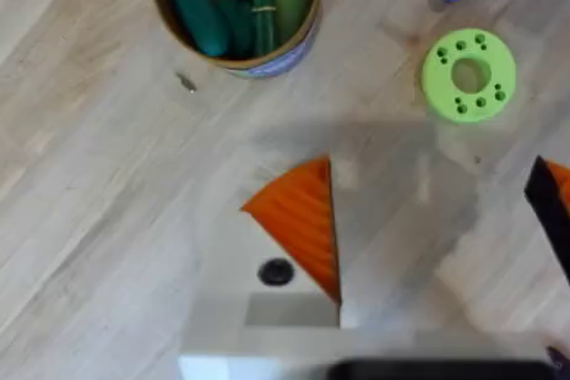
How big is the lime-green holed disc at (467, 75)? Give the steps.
Real span ≈ 8.7 cm
Endpoints: (422, 75), (515, 75)
Apparent span = 515 - 422 = 93 px
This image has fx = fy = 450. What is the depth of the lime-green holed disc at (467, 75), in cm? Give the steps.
Depth = focal length · real span / apparent span = 450 · 8.7 / 93 = 42.1 cm
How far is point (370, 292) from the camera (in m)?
0.47
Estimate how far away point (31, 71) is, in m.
0.48
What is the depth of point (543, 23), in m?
0.46
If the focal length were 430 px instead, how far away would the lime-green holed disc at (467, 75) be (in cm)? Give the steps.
Depth = focal length · real span / apparent span = 430 · 8.7 / 93 = 40.2 cm
